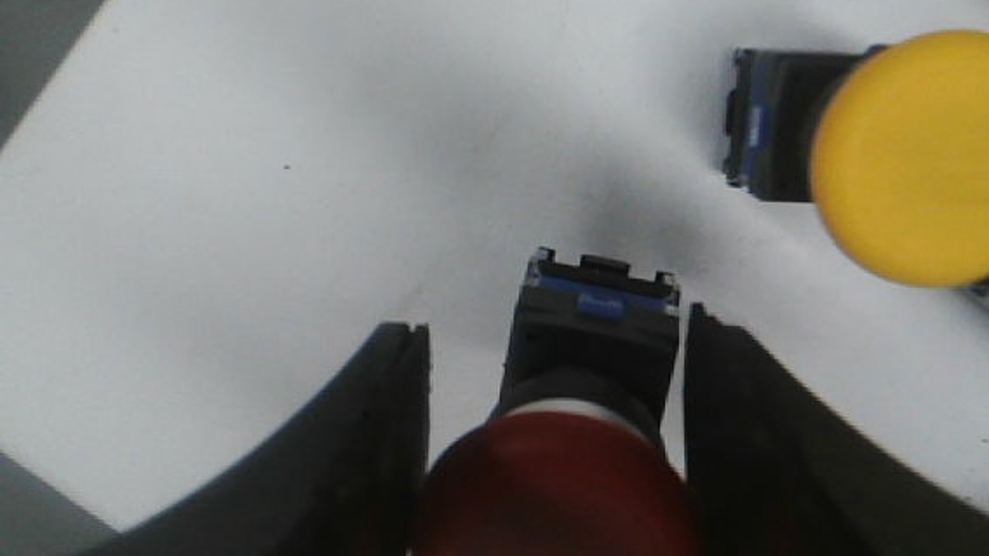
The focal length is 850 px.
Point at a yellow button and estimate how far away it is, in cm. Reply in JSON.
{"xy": [942, 164], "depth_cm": 12.5}
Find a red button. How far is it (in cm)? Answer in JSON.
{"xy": [554, 530], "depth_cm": 10.5}
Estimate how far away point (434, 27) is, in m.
0.193
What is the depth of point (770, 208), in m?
0.203
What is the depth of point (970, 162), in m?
0.125
